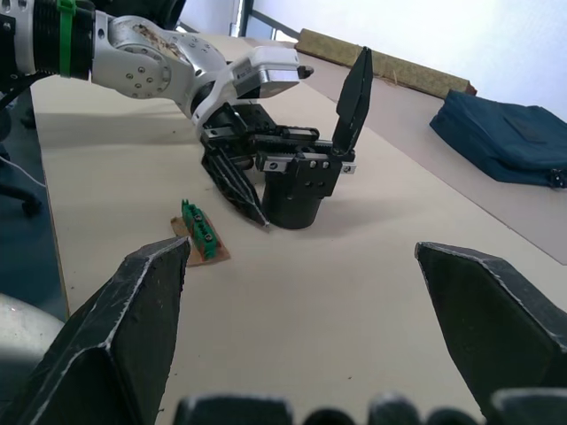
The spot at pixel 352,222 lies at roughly 30cm from the camera.
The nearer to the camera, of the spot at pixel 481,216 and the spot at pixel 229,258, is the spot at pixel 229,258.
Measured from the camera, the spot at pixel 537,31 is 76cm away.
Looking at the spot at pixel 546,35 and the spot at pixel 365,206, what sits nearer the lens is the spot at pixel 365,206.
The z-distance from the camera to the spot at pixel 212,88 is 30cm.
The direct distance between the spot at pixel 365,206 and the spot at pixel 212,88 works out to 18cm.
